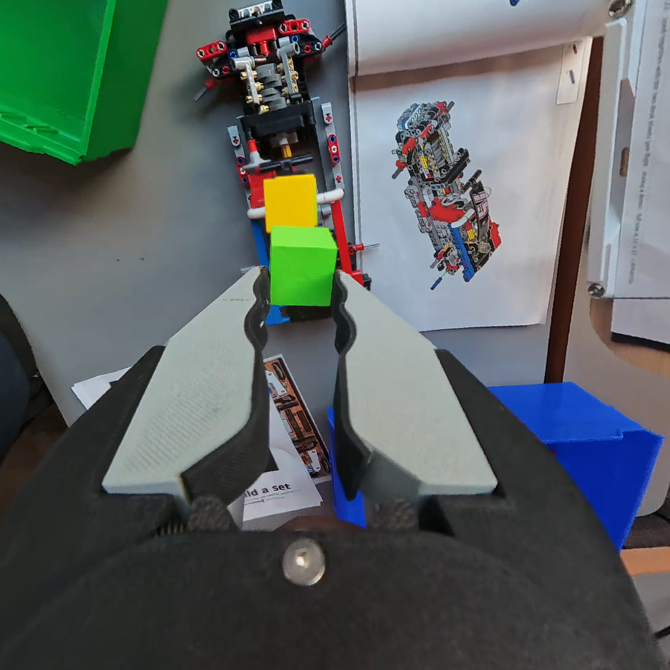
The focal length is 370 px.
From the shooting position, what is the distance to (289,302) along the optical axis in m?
0.144

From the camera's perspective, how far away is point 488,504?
66mm

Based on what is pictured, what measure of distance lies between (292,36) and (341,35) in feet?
0.156

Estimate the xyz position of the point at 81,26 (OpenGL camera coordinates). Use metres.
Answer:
(-0.203, 0.247, -0.257)

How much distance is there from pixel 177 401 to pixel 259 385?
1.8 cm

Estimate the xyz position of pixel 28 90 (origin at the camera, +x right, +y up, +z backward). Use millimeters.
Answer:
(-262, 208, -272)

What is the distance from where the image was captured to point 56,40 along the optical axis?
0.851 ft

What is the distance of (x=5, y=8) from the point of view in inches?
9.71

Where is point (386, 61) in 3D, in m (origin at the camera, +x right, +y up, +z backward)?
(0.037, 0.207, -0.267)

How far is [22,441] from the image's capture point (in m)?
1.343

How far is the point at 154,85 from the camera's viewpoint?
282mm

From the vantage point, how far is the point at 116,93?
22.9cm

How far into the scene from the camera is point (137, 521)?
57 mm

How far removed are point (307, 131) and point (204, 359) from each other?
0.272 m

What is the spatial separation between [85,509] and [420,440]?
0.060m

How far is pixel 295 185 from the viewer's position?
189 millimetres

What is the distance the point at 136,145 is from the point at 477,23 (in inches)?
11.28
